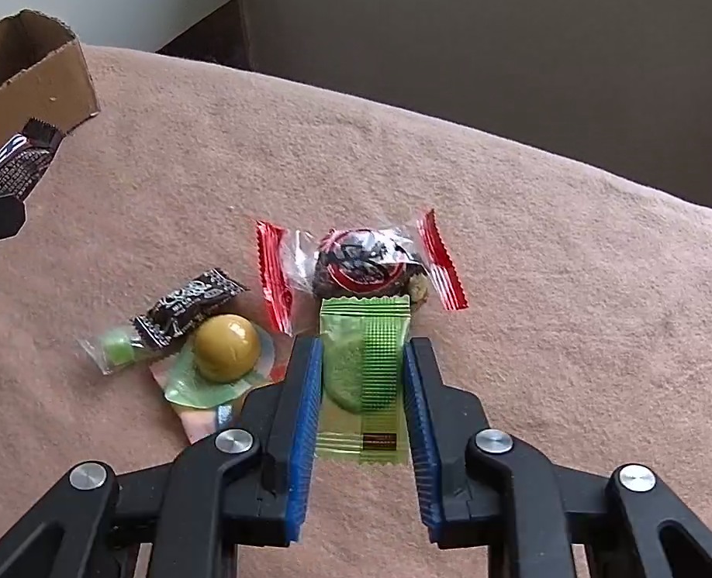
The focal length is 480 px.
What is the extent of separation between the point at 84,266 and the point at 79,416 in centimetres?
8.5

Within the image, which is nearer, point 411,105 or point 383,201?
point 383,201

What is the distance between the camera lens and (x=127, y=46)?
1.779 ft

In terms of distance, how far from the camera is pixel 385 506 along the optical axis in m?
0.17

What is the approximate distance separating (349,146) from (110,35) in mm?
467

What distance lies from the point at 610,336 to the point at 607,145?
23.19 inches

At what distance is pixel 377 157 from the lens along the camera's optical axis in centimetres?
26.5

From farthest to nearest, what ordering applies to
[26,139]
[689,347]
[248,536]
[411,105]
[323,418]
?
[411,105] > [689,347] > [26,139] > [323,418] > [248,536]

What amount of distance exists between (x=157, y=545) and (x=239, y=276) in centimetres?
17.5

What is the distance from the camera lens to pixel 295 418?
0.09 meters

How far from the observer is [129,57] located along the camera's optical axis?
0.34 m

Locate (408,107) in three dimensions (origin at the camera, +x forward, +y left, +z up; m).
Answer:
(0.775, -0.091, 0.310)

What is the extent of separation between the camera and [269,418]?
88 millimetres

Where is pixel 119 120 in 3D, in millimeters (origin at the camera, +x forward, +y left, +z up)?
(293, 168, 115)

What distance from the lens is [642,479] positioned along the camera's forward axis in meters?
0.07

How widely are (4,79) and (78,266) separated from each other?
0.28 meters

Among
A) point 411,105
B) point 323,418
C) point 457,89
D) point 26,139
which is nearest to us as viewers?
point 323,418

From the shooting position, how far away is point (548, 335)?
0.20 m

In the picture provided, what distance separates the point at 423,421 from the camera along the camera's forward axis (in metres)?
0.09

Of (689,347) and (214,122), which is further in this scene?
(214,122)

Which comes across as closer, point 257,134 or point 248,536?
point 248,536

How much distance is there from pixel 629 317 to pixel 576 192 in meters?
0.08

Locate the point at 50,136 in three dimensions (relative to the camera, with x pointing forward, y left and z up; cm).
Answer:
(16.4, 12.9, 6.0)
